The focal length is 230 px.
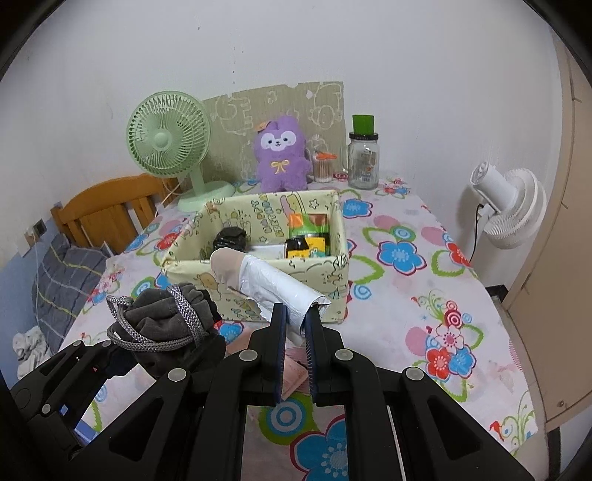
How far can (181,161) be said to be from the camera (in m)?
0.442

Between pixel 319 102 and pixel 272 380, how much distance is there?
2.159 feet

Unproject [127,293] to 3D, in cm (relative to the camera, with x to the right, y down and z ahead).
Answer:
(-30.0, 7.2, 32.6)

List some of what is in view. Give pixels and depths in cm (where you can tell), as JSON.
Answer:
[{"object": "white fan", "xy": [507, 207]}, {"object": "flowered tablecloth", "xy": [407, 296], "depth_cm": 26.8}, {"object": "yellow cartoon-print fabric box", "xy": [314, 281], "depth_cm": 20.0}]

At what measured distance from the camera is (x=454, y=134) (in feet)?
1.721

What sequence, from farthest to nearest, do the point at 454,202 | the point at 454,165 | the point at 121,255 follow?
the point at 454,202 > the point at 454,165 > the point at 121,255

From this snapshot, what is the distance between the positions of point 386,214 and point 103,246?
3.795 ft

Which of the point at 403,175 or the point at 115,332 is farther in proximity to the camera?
the point at 403,175

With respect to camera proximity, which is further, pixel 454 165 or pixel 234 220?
pixel 454 165

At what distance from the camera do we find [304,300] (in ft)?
0.385

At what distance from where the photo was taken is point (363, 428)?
44 millimetres

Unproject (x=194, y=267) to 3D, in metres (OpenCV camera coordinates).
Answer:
(-0.096, 0.013, 0.204)

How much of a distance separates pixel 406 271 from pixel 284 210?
7.82 inches

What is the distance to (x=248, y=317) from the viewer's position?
0.833 ft

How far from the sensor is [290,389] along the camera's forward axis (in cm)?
19.5

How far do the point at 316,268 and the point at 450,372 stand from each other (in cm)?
18.7

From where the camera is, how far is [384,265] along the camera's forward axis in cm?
31.7

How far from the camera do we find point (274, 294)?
13.0 centimetres
